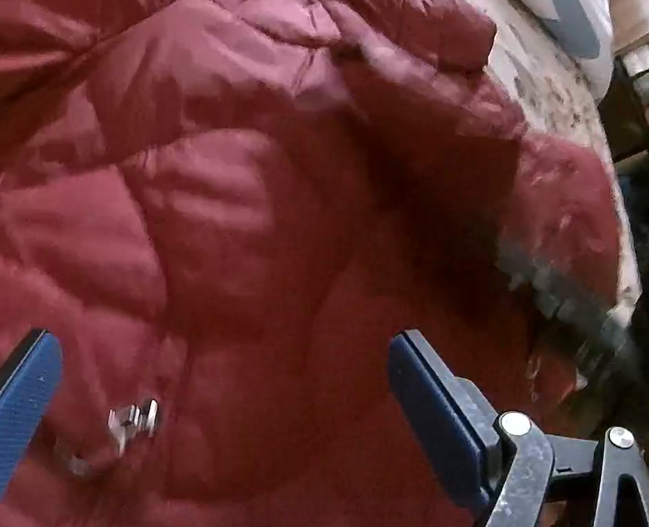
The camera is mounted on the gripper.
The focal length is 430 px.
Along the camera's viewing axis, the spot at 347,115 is 0.23 m out.
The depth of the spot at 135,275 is 0.14 m.
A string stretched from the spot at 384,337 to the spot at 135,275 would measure 0.12 m.
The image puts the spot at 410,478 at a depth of 0.20 m.
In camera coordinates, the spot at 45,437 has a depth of 0.11 m.
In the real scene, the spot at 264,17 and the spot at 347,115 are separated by 0.07 m, point to point.
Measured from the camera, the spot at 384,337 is 0.21 m away.
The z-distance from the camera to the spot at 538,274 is 0.20 m.
